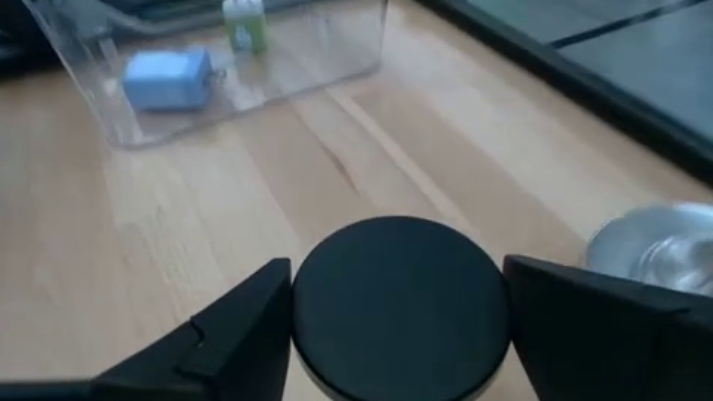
Now find how far pixel <668, 174> is from pixel <184, 5>. Answer in cm.
They're about 45.8 cm apart.
What's the distance to pixel <221, 332> from the camera position in cm?
7.0 cm, roughly.
Please report the distance between the lens and pixel <698, 17>. Answer in cm.
Somewhere near 245.5 cm.
Taking depth into account, what's the distance between pixel <709, 95> and pixel <698, 17> in cm?
Around 80.6 cm, point to point.
distance from camera to pixel <51, 343> in cm?
The depth is 23.7 cm.
For this image, determine the depth of pixel <709, 95>. Answer in cm.
About 193.0 cm from the camera.
Checking: how far is pixel <668, 174> from my camera right now in cm?
I'd say 31.4 cm.
